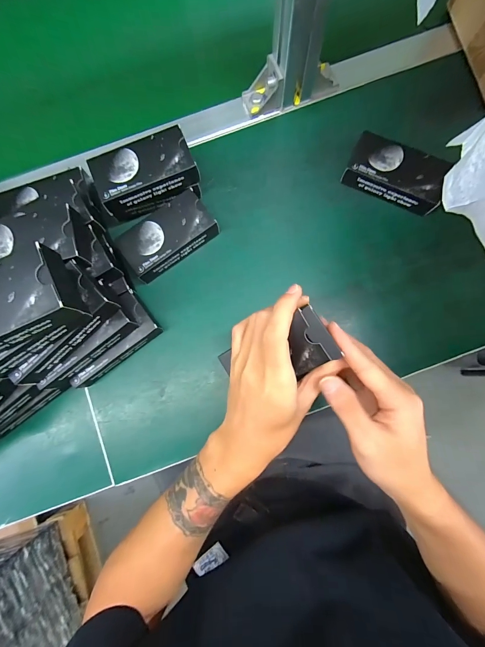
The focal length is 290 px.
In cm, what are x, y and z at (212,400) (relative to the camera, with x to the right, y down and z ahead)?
(-3.3, 8.4, 31.3)

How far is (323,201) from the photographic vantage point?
340mm

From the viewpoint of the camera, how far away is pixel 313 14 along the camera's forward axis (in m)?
0.266

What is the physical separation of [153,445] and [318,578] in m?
0.218

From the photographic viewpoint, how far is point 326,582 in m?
0.288

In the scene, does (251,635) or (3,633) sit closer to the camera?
(251,635)

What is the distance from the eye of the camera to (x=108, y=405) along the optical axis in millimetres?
311

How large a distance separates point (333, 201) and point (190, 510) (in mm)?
357

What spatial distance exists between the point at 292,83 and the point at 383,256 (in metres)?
0.224

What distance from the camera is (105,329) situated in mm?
269

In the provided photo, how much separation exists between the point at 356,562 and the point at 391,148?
45.1cm

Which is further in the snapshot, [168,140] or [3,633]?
[3,633]

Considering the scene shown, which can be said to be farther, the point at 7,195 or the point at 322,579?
the point at 7,195

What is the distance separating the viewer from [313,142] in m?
0.367

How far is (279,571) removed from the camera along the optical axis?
1.012 ft

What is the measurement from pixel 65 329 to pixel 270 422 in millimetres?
182

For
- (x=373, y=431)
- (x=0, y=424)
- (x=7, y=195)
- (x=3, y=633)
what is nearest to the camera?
(x=373, y=431)

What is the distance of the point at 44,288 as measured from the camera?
0.631 ft

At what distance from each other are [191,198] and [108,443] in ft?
0.922

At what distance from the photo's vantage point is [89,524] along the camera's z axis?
974mm

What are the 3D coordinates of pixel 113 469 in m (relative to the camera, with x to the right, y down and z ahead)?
(-0.137, 0.155, 0.303)

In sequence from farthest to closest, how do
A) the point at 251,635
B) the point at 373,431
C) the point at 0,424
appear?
the point at 0,424 > the point at 251,635 > the point at 373,431

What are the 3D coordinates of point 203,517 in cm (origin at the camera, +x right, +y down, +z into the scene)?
(-3.5, 17.2, 25.3)
